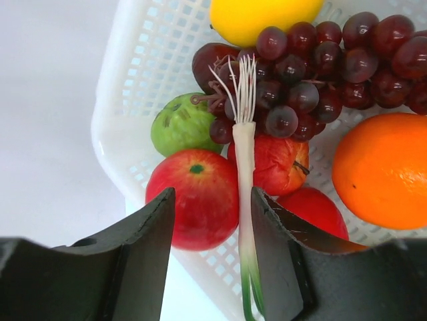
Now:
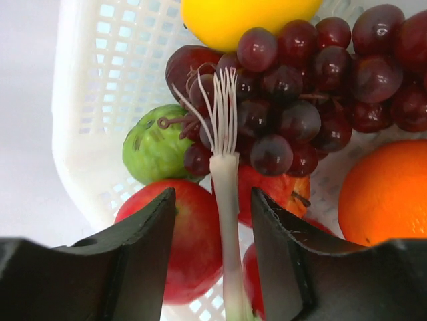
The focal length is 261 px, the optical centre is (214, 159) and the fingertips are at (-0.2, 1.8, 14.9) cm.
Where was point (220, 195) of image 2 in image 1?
[240, 155]
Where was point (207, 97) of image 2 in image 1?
[234, 76]
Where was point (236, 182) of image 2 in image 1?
[253, 145]
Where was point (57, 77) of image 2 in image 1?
[105, 64]
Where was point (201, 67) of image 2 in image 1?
[224, 58]
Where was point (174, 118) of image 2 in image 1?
[203, 97]
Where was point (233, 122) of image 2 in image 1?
[252, 97]
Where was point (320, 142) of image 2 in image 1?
[318, 113]
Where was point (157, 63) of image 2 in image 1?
[184, 57]
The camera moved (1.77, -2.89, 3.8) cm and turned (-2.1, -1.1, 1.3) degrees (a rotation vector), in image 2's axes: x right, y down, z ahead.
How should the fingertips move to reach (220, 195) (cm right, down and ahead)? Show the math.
Match in image 1: (240, 155)
Lens distortion: small
Without the rotation = (240, 155) rotated by (2.1, 1.1, -1.3) degrees = (245, 145)
Shift in y = 145 - 195 = -50 px
Pixels from centre = 145 - 159 = -14 px
Depth = (focal length * move down - pixels from centre * move ahead) / shift = (261 * (-2.89) - (-14) * 3.8) / (-50) = (-754.29 - (-53.2)) / (-50) = -701.09 / (-50) = 14.0 cm
Right of the camera = (x - centre x) * depth / focal length = (220 - 214) * 14.0 / 261 = 0.3 cm
Down from the camera = (y - centre y) * depth / focal length = (195 - 159) * 14.0 / 261 = 1.9 cm
From the fingertips = (right, down, depth) - fingertips = (0.3, 1.9, 14.0) - (-0.2, 1.8, 14.9) = (0.5, 0.1, -0.9) cm
Between the fingers? yes
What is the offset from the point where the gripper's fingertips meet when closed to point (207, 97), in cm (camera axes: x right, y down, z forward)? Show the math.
Match in image 1: (234, 76)
Lens distortion: small
Without the rotation = (234, 76) rotated by (2.1, 1.1, -1.3) degrees = (237, 65)
Shift in y = 65 - 97 = -32 px
Pixels from centre = 65 - 159 = -94 px
Depth = (focal length * move down - pixels from centre * move ahead) / shift = (261 * (-2.89) - (-94) * 3.8) / (-32) = (-754.29 - (-357.2)) / (-32) = -397.09 / (-32) = 12.4 cm
Right of the camera = (x - centre x) * depth / focal length = (207 - 214) * 12.4 / 261 = -0.3 cm
Down from the camera = (y - centre y) * depth / focal length = (97 - 159) * 12.4 / 261 = -2.9 cm
From the fingertips = (right, down, depth) - fingertips = (-0.3, -2.9, 12.4) - (-0.2, 1.8, 14.9) = (-0.1, -4.7, -2.5) cm
Between the fingers? no
